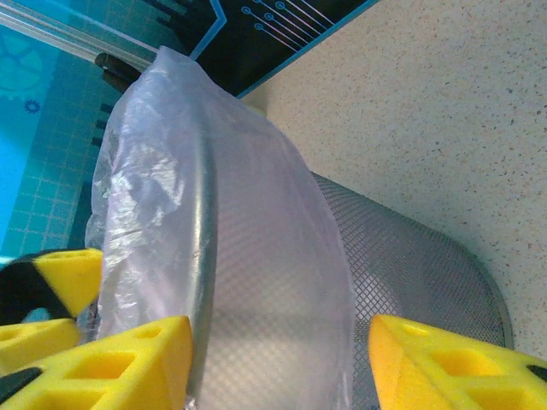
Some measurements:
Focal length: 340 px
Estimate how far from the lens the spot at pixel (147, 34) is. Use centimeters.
about 71.6 cm

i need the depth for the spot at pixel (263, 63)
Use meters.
about 0.761 m

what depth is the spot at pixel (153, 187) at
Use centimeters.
about 9.8 cm

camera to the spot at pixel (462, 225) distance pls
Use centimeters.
about 31.9 cm

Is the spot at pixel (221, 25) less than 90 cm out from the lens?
yes

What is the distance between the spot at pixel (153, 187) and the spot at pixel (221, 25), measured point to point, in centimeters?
about 66.6 cm

